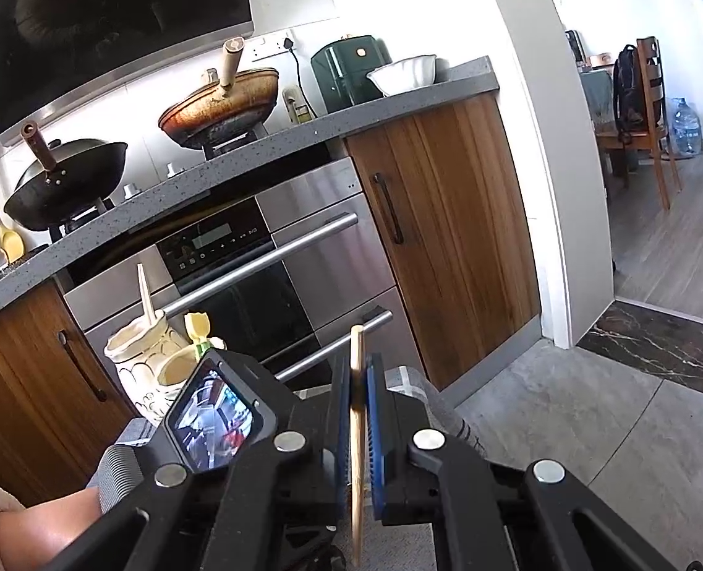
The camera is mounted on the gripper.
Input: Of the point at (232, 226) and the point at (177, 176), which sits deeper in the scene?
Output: point at (232, 226)
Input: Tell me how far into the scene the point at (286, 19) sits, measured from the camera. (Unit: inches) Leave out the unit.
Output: 41.8
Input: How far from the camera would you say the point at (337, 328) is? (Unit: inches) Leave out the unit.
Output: 29.7
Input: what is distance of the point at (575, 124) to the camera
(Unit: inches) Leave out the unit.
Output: 31.8
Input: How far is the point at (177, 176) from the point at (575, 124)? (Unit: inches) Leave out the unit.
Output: 36.9
